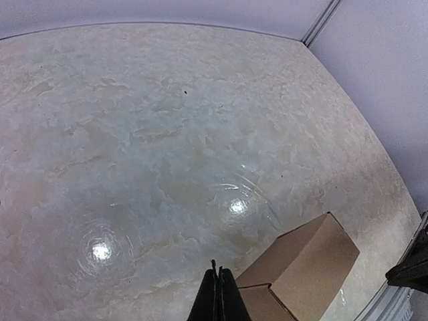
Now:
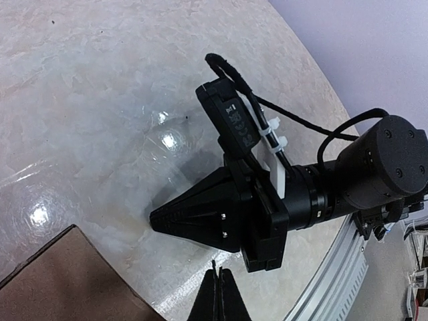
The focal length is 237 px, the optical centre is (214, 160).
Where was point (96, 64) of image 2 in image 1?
[221, 130]
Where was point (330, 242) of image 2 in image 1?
[380, 283]
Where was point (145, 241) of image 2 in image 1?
[250, 255]
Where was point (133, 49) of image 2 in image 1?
[245, 123]
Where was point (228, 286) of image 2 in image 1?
on the gripper
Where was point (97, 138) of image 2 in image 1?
[224, 181]
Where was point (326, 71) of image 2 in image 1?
[385, 143]
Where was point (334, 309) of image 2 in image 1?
out of view
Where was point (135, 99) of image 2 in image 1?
[248, 159]
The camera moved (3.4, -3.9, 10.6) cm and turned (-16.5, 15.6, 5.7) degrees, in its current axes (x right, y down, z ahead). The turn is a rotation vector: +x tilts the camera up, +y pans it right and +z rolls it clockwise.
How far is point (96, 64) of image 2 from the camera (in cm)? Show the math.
Match in image 1: (221, 130)
Lens distortion: too large to triangulate
Depth: about 22.1 cm
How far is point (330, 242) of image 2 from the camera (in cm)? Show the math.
Match in image 1: (380, 283)
Lens distortion: too large to triangulate
Depth: about 32.7 cm
